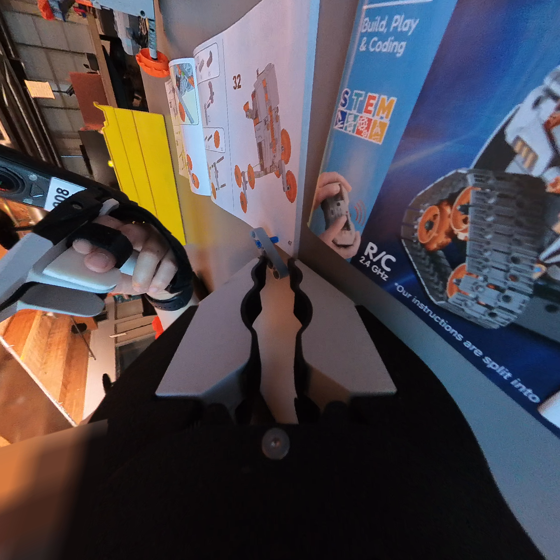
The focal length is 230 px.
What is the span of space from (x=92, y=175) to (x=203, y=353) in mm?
5571

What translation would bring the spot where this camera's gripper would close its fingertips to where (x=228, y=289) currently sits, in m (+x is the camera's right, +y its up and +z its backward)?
(-0.021, -0.017, 0.049)

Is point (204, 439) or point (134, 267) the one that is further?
point (134, 267)

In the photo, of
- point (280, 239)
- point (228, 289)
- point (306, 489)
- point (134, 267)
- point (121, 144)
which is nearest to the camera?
point (306, 489)

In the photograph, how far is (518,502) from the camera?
73 mm

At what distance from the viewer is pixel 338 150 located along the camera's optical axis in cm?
9.4

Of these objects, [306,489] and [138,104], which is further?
[138,104]

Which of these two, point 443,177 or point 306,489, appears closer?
point 306,489

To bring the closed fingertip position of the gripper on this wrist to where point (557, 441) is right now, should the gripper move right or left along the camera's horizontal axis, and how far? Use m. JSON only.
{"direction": "right", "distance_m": 0.074}

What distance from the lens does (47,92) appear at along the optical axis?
13.588 feet

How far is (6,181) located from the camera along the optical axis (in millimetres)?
207

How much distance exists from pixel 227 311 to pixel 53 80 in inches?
292.17

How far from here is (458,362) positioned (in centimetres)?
7.9

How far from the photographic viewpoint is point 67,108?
4.789 m

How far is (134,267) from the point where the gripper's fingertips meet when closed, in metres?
0.156

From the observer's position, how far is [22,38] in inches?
166.85

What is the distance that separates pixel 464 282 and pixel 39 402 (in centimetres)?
489.6

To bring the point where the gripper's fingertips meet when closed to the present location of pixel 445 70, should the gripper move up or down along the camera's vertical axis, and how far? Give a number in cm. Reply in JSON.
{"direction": "up", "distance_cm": 4.0}

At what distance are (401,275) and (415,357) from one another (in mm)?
29

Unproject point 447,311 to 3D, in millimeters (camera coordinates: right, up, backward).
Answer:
(54, -10, -75)

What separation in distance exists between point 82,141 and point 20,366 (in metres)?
4.362

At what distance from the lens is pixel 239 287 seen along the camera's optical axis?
10.5 cm

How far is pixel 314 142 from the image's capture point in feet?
0.370

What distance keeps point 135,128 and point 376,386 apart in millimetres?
544

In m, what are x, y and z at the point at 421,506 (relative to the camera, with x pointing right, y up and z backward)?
(0.025, -0.040, -0.042)

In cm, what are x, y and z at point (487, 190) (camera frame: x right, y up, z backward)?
(5.2, 2.3, -5.9)

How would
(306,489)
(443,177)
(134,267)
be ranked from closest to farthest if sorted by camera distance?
(306,489) < (443,177) < (134,267)
